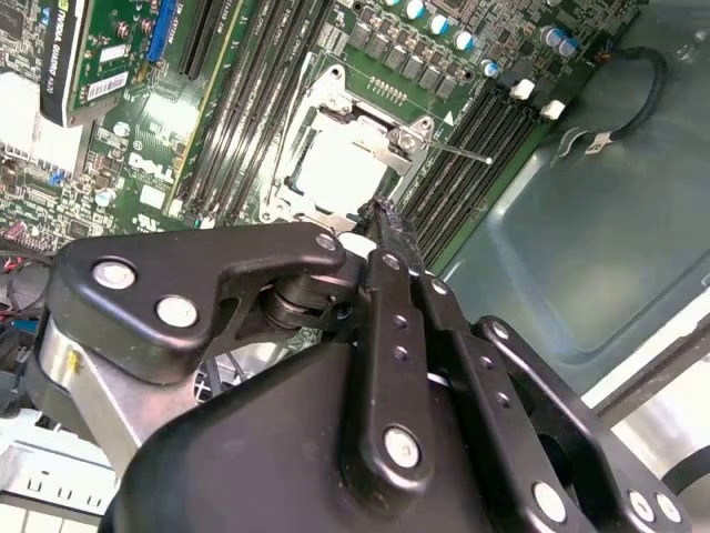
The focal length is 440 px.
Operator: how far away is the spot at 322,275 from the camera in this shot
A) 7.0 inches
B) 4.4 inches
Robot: B
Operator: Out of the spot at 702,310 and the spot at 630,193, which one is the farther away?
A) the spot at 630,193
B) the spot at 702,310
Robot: A
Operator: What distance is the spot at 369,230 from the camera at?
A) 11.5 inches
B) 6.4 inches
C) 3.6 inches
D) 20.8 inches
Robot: B
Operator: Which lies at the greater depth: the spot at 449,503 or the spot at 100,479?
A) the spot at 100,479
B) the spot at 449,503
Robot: A
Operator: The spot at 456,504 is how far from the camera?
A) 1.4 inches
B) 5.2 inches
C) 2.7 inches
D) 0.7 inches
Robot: C
